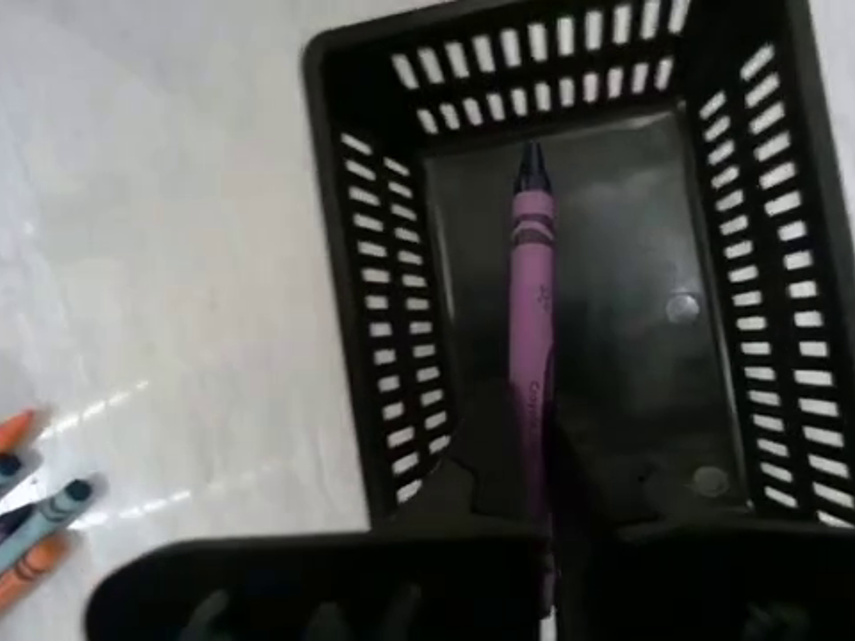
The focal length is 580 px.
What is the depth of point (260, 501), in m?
0.194
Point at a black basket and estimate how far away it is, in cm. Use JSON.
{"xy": [661, 89], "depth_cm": 16.7}
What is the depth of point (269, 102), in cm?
19.6
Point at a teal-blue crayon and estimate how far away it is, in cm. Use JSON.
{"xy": [65, 506], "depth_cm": 19.7}
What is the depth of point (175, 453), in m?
0.199
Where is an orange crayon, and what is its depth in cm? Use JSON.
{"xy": [0, 442], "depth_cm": 20.0}
